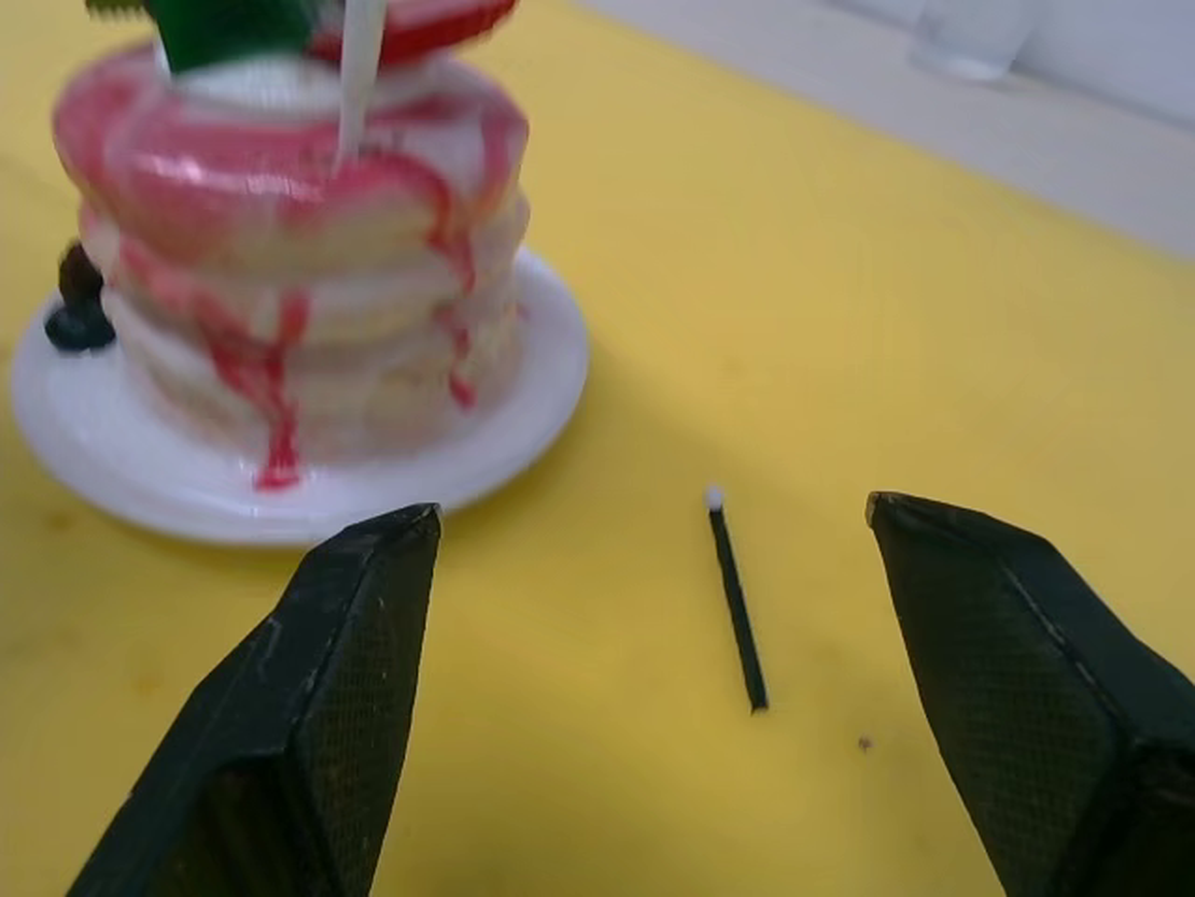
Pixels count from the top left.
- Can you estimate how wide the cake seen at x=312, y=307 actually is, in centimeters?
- 7.6cm
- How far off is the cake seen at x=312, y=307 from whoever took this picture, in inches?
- 5.0in
